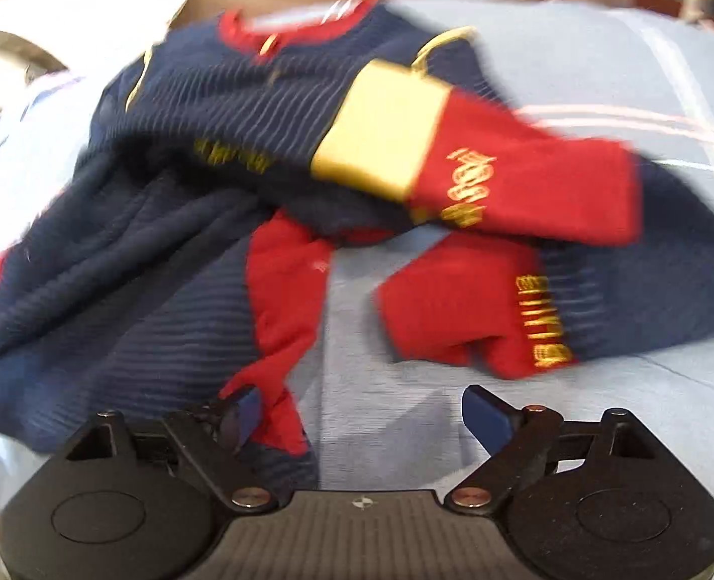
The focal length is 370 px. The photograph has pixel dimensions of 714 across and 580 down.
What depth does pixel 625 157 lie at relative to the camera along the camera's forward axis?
0.11 m

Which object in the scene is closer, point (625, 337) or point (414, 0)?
point (625, 337)

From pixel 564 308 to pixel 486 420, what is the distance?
2.32 inches

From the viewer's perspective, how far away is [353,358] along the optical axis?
15.7 centimetres

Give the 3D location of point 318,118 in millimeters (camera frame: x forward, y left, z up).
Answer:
(152, 17, 76)

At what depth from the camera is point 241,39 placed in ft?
0.81

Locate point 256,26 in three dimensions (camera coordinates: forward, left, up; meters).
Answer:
(0.269, 0.094, 0.241)

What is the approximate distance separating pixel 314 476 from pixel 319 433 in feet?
0.06

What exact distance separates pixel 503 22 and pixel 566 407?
262mm

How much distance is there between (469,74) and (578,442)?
20.0 centimetres

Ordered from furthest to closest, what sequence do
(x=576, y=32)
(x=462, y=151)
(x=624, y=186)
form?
(x=576, y=32), (x=462, y=151), (x=624, y=186)

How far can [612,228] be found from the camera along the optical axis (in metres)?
0.12

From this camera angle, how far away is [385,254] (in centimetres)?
17.1

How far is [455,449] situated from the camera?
13.2cm

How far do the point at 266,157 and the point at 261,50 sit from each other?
6.17 inches

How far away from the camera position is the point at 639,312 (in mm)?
114

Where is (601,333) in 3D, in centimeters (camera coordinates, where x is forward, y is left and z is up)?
(11.7, -9.1, -1.6)

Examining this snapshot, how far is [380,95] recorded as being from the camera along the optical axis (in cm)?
14.9

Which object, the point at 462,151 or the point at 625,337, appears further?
the point at 462,151

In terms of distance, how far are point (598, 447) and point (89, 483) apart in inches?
4.16

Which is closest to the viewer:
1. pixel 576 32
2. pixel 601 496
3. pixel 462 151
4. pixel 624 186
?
pixel 601 496

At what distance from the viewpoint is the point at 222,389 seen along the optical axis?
15.2 cm

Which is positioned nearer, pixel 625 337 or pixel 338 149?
pixel 625 337
